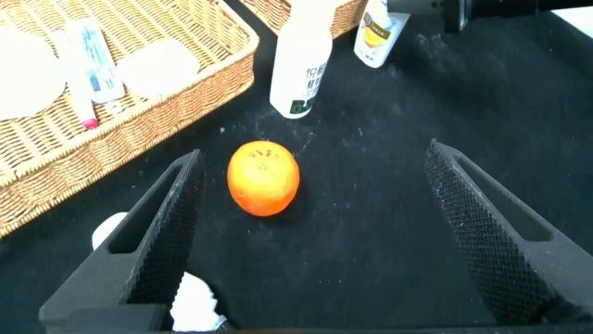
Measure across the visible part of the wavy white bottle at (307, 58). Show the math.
Real size: about 5.6 cm
Endpoints: (276, 53), (326, 62)
Size in the image = sqrt((326 - 276)^2 + (62 - 53)^2) = 51 px
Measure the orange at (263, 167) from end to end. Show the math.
Real size: about 7.2 cm
Endpoints: (263, 141), (263, 215)
Size in the image = 215 - 141 = 74 px
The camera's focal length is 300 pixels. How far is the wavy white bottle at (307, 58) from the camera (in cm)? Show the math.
Depth = focal length * real size / size in the image = 300 * 5.6 / 51 = 32.9 cm
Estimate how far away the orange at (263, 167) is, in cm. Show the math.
Depth = focal length * real size / size in the image = 300 * 7.2 / 74 = 29.2 cm
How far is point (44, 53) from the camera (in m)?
0.354
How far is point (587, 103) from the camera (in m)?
0.494
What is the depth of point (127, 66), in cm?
35.0
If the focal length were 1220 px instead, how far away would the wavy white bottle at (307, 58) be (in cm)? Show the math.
Depth = focal length * real size / size in the image = 1220 * 5.6 / 51 = 134.0 cm
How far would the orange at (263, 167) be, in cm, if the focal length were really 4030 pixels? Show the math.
Depth = focal length * real size / size in the image = 4030 * 7.2 / 74 = 392.1 cm
